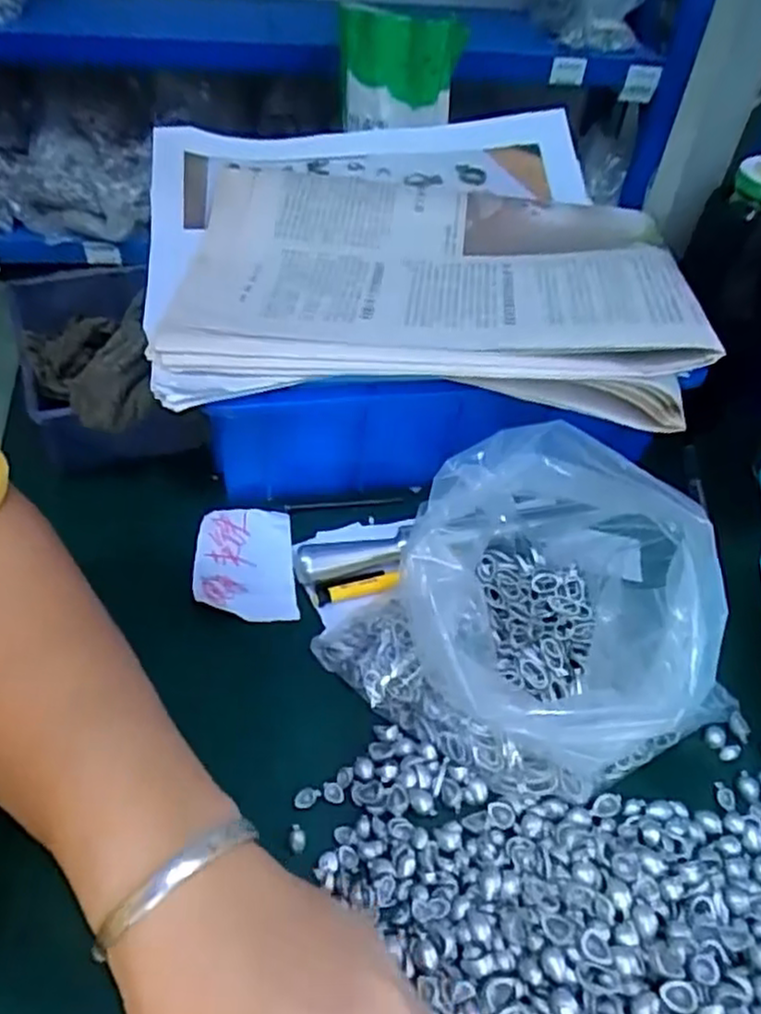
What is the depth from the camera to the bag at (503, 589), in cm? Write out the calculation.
Edge pixels: (427, 502), (745, 739)
Actual size parallel to the image plane: about 18.3 cm
Size in the image = sqrt((745 - 427)^2 + (739 - 502)^2) = 397 px
Focal length: about 730 px
Depth = focal length * actual size / size in the image = 730 * 18.3 / 397 = 33.6 cm
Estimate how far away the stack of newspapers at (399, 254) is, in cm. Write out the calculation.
Edge pixels: (145, 319), (723, 348)
Actual size parallel to the image plane: about 35.3 cm
Size in the image = sqrt((723 - 145)^2 + (348 - 319)^2) = 579 px
Depth = focal length * actual size / size in the image = 730 * 35.3 / 579 = 44.5 cm
